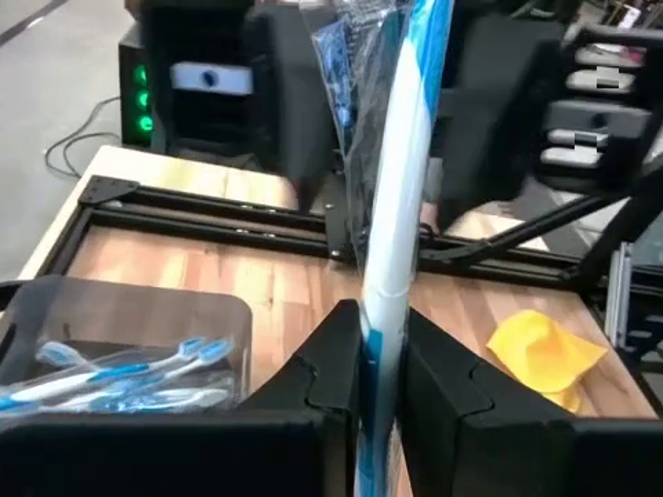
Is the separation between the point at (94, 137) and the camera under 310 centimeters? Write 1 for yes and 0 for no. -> 1
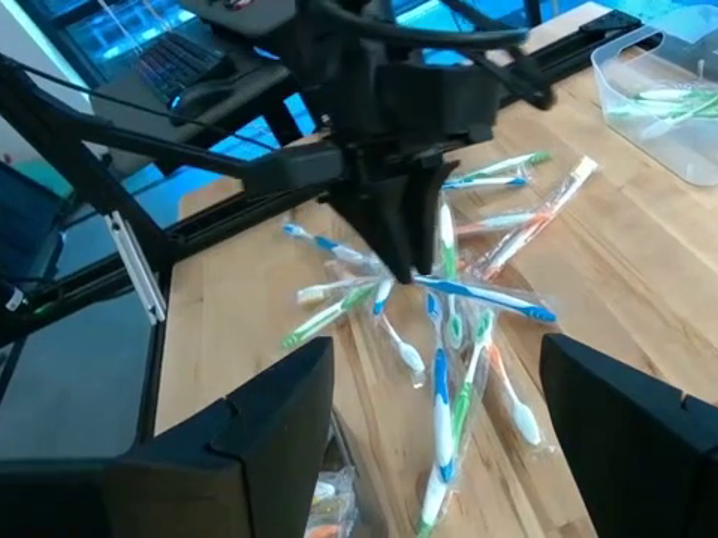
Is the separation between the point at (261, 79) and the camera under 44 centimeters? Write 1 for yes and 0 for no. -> 0
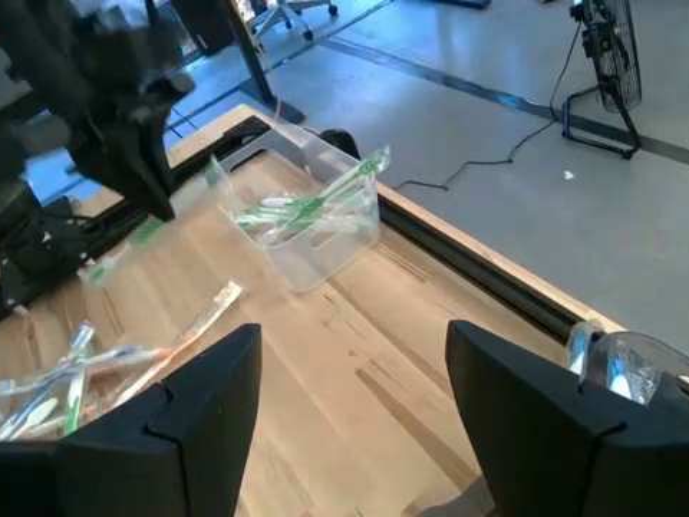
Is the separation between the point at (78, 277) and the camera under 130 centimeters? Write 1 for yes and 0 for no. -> 1
